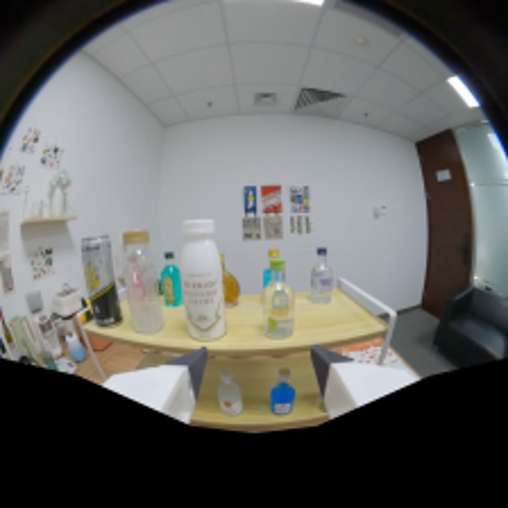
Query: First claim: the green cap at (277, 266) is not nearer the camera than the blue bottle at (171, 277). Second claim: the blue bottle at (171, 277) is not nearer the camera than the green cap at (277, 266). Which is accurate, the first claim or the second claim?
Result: the second claim
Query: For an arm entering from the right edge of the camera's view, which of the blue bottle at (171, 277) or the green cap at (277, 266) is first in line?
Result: the green cap
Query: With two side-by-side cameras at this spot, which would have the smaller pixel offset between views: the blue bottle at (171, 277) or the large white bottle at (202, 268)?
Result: the blue bottle
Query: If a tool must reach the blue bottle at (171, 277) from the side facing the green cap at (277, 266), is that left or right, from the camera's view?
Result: right
